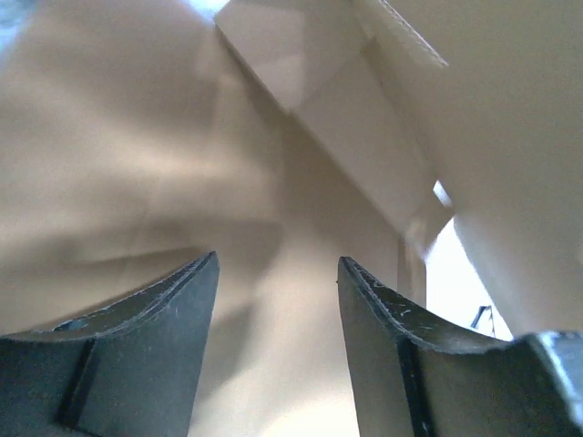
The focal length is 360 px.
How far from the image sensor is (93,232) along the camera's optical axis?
0.402ft

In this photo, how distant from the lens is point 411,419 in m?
0.07

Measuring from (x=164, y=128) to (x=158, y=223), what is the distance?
0.04 meters

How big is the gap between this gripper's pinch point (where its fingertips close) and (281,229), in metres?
0.05

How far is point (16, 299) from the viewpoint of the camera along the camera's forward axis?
0.341 feet

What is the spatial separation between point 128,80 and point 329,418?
210mm

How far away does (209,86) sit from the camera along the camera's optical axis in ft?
0.56

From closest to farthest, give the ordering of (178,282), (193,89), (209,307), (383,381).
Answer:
(383,381)
(178,282)
(209,307)
(193,89)

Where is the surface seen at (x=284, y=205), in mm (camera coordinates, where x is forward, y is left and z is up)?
(204, 3, 9)

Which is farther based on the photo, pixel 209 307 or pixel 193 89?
pixel 193 89

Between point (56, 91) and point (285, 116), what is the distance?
123mm

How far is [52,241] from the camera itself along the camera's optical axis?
0.11 meters

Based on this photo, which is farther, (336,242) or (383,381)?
(336,242)

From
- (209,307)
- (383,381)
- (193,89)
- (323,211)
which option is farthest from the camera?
(323,211)

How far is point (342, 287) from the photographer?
0.448 ft

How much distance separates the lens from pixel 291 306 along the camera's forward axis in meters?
0.20

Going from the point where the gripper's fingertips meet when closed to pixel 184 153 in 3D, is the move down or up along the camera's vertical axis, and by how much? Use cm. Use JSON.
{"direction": "up", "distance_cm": 4.7}

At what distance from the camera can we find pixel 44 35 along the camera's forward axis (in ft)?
0.39

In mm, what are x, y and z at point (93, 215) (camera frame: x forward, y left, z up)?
(123, 68, 2)

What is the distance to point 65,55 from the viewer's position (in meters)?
0.12

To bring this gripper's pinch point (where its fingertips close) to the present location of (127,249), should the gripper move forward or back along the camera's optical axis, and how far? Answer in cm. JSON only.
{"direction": "back", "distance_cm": 1.9}

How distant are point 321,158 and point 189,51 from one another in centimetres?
10.6

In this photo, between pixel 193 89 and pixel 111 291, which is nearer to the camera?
pixel 111 291

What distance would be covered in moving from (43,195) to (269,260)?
0.347 feet

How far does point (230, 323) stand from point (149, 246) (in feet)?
0.17

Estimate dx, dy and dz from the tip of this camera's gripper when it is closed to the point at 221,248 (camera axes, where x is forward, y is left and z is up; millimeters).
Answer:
(15, 26, 5)

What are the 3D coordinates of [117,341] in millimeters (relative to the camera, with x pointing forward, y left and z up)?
(66, 32, -22)
